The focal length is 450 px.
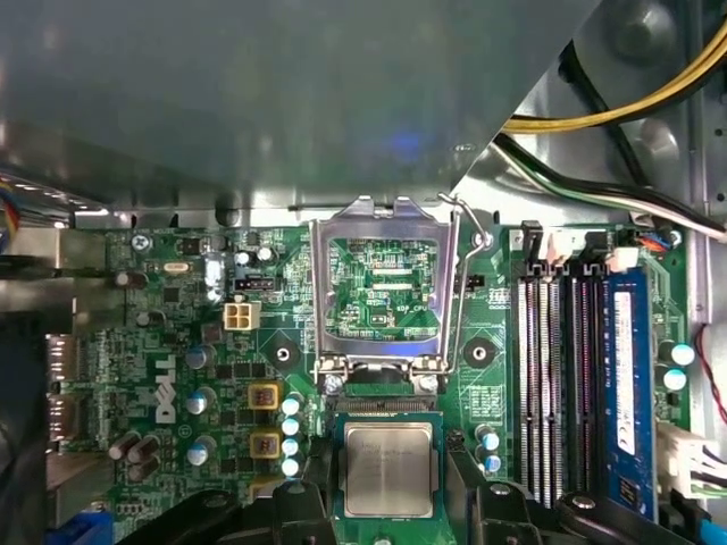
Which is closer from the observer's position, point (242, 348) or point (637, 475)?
point (637, 475)

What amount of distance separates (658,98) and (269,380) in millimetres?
157

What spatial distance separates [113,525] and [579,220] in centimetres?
21.8

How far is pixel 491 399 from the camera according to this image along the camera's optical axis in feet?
0.560

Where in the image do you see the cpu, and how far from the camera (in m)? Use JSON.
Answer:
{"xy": [389, 468], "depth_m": 0.150}

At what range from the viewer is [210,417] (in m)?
0.173

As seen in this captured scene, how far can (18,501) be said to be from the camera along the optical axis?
12.0 centimetres

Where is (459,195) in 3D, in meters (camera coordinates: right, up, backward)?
(0.039, 0.033, -0.182)

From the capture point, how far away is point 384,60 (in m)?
0.066

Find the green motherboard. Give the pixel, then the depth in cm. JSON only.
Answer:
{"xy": [172, 376], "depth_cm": 17.4}

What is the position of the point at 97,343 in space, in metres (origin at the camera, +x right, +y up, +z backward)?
(-0.105, -0.026, -0.175)

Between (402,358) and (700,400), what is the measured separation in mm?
118

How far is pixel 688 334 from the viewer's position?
178 millimetres

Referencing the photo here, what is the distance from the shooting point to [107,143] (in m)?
0.102

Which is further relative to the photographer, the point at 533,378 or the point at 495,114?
the point at 533,378

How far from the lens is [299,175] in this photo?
132 millimetres

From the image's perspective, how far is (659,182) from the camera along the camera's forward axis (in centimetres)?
18.1

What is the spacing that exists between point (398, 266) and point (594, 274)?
2.78 inches

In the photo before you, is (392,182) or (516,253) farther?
(516,253)
